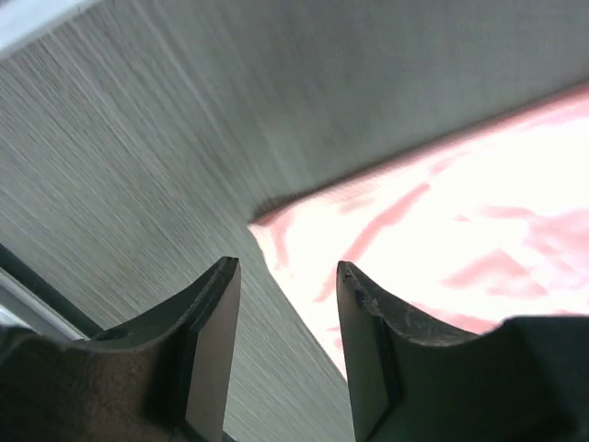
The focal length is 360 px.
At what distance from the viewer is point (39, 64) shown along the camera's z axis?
139mm

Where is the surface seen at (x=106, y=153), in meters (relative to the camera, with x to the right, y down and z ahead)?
(-0.085, -0.031, 0.161)

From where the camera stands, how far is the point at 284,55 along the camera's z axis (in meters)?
0.140

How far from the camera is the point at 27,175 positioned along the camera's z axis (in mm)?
167

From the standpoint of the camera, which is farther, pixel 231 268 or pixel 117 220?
pixel 117 220

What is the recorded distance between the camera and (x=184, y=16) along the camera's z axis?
13.1 cm

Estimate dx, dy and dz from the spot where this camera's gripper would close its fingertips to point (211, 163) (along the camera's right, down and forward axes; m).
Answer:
(-0.035, -0.046, 0.016)

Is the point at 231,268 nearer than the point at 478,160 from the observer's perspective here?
Yes

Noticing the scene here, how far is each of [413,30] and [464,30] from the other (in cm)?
1.9

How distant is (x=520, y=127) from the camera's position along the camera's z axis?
0.159m

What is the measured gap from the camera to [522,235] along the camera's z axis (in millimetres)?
194

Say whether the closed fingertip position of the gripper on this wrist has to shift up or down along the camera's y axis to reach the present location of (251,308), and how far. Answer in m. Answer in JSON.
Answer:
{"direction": "down", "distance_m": 0.034}

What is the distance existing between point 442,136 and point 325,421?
25.6 centimetres

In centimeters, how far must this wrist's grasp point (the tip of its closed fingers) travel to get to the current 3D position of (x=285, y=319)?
9.0

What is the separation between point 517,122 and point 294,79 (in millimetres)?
100

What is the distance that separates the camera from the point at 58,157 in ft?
0.532

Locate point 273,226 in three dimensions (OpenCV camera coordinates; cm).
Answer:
(-1.1, 0.2, 18.7)

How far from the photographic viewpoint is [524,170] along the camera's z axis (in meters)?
0.172

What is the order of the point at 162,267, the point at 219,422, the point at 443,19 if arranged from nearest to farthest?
the point at 219,422, the point at 443,19, the point at 162,267

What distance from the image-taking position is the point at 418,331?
0.245 ft

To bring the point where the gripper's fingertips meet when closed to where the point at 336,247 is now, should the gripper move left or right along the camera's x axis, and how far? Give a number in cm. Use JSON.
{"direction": "right", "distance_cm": 2.6}

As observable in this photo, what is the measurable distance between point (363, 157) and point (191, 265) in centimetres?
11.0

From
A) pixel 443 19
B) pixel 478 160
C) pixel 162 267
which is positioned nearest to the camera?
pixel 443 19

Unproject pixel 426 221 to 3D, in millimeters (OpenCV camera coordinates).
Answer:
(68, -1, 188)

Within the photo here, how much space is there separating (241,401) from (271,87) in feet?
0.797

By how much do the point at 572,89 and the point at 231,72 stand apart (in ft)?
0.466

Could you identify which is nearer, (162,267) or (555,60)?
(555,60)
